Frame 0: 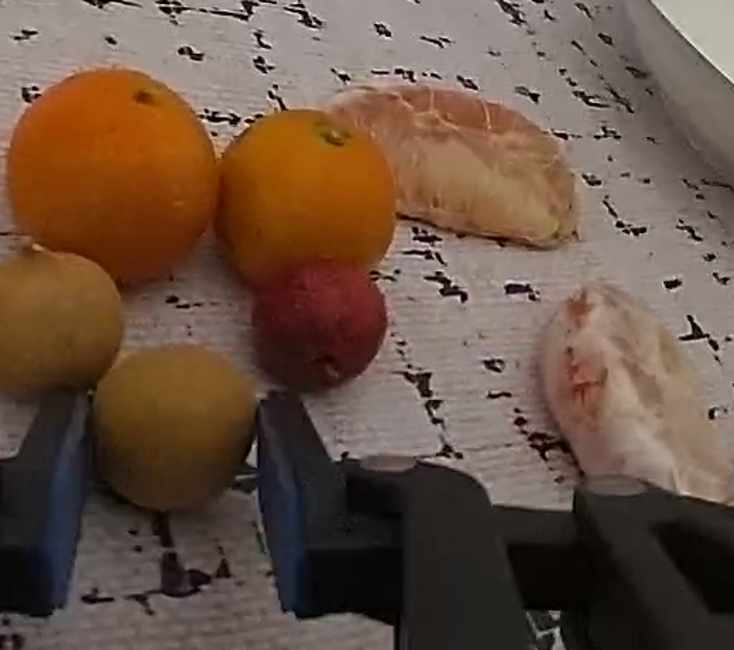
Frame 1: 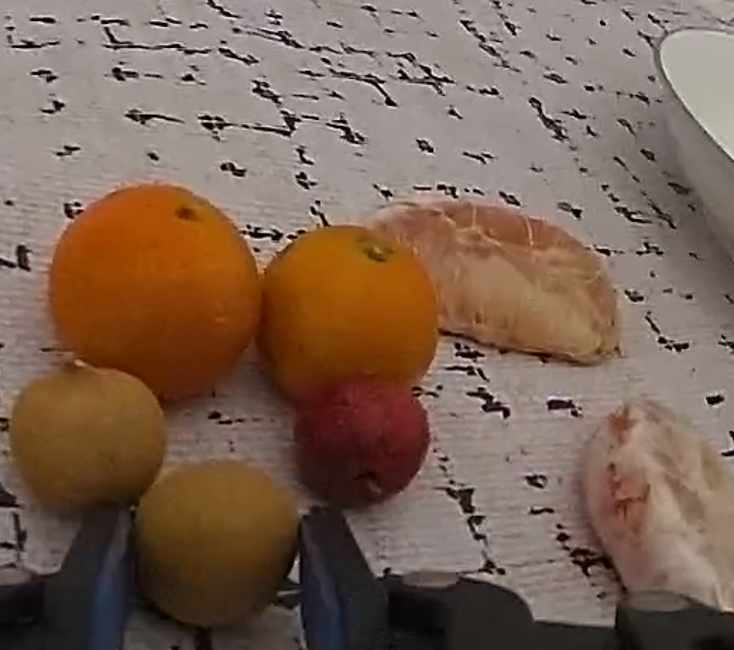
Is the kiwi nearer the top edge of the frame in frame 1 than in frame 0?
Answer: no
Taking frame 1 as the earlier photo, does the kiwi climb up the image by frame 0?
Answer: yes
